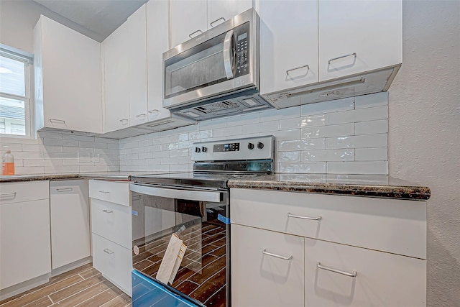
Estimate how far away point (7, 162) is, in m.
1.860
